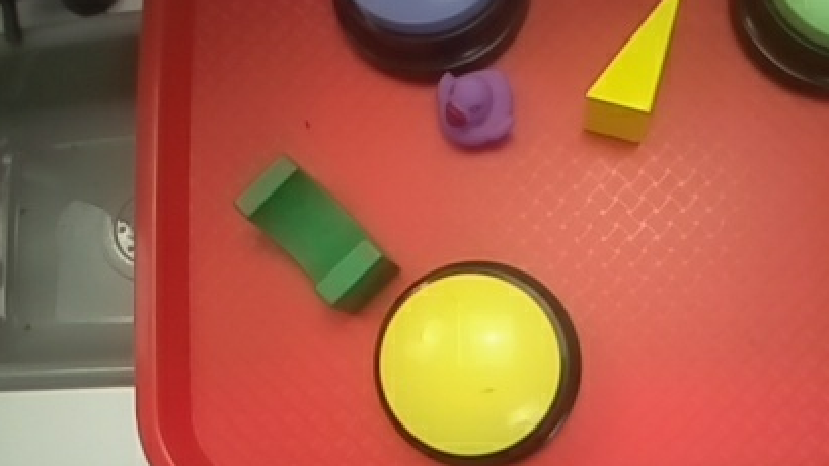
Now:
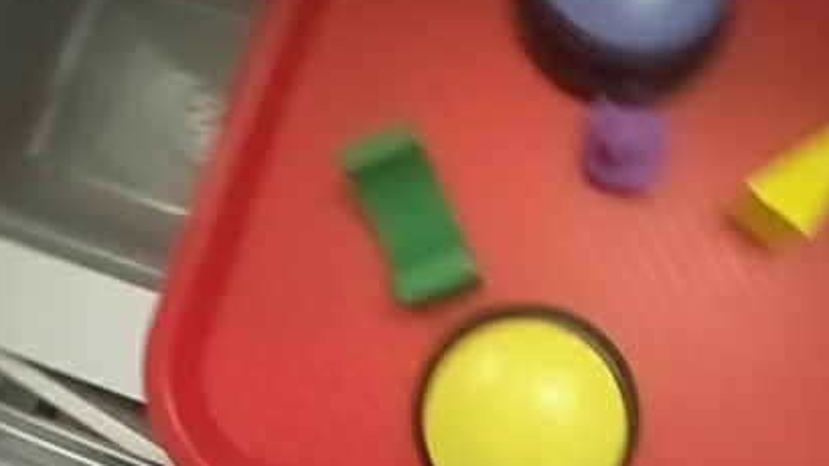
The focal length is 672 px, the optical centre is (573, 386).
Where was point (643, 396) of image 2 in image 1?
[568, 306]
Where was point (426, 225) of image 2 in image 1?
[332, 234]
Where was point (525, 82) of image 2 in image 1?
[375, 87]
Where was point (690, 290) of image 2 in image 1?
[579, 206]
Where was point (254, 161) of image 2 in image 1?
[175, 240]
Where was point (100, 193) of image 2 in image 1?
[68, 329]
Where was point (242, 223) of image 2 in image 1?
[185, 297]
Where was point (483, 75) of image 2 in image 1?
[338, 96]
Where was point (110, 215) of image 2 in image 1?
[82, 344]
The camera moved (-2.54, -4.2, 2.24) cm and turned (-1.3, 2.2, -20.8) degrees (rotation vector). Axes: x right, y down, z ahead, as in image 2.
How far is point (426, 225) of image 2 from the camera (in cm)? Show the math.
In image 1: (332, 234)
Lens distortion: small
Corrected for the turn = (332, 234) rotated by (1.3, -2.2, 20.8) degrees = (376, 134)
Shift in y = 134 - 225 = -91 px
Pixels from centre = 134 - 386 = -252 px
Depth = (focal length * move down - pixels from centre * move ahead) / shift = (672 * (-4.2) - (-252) * 2.24) / (-91) = (-2822.4 - (-564.48)) / (-91) = -2257.92 / (-91) = 24.8 cm
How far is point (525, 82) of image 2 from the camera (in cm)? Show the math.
In image 1: (375, 87)
Lens distortion: small
Corrected for the turn = (375, 87) rotated by (1.3, -2.2, 20.8) degrees = (470, 9)
Shift in y = 9 - 82 = -73 px
Pixels from centre = 9 - 386 = -377 px
Depth = (focal length * move down - pixels from centre * move ahead) / shift = (672 * (-4.2) - (-377) * 2.24) / (-73) = (-2822.4 - (-844.48)) / (-73) = -1977.92 / (-73) = 27.1 cm
